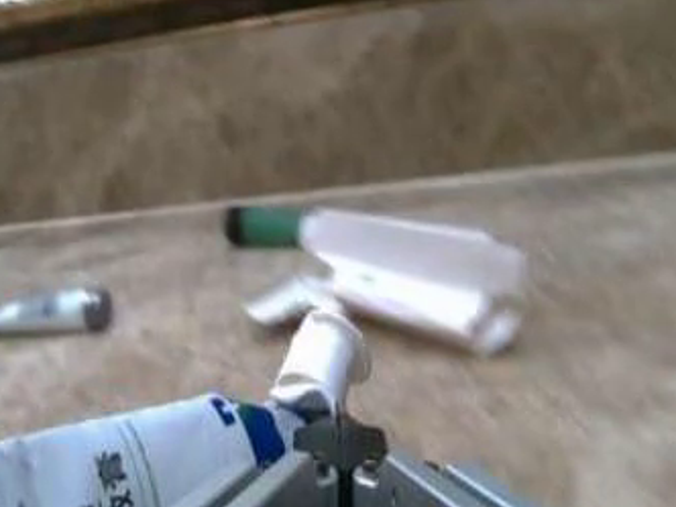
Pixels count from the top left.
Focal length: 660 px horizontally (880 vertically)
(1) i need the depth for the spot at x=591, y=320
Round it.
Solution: ~0.41 meters
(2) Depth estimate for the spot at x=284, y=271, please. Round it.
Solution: ~0.52 meters
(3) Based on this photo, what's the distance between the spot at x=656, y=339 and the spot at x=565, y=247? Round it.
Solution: ~0.11 meters
